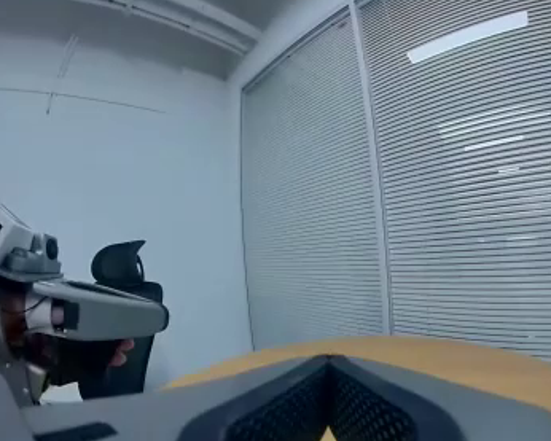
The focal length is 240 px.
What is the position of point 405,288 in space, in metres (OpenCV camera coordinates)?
(0.489, 0.262, 0.803)

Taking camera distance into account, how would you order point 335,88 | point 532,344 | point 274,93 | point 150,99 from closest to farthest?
point 532,344 → point 335,88 → point 274,93 → point 150,99

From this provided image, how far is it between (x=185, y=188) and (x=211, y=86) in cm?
94.5

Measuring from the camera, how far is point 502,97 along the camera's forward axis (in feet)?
1.738

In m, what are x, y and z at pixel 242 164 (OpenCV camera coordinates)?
(-0.245, -0.409, 1.805)

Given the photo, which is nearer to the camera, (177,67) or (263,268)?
(263,268)

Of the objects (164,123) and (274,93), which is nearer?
(274,93)

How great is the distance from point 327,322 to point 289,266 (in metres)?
0.386

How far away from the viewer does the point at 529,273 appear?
457 millimetres

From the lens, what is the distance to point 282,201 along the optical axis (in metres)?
1.419

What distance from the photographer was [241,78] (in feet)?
6.276

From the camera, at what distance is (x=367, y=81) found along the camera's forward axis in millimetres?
972

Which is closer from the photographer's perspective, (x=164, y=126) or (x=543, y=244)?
(x=543, y=244)

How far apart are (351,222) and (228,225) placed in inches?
40.97

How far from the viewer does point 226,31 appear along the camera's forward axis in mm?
1745

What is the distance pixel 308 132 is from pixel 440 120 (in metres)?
0.700

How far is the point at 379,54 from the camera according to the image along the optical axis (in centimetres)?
92.2

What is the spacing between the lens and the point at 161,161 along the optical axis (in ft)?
5.540

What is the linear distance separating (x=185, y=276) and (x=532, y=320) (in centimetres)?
181.1

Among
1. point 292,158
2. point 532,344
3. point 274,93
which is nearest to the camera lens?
point 532,344

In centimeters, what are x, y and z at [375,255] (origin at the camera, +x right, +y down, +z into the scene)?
(40.4, 14.2, 91.9)

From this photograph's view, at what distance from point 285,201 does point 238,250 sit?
629 millimetres

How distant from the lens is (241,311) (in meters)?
1.716
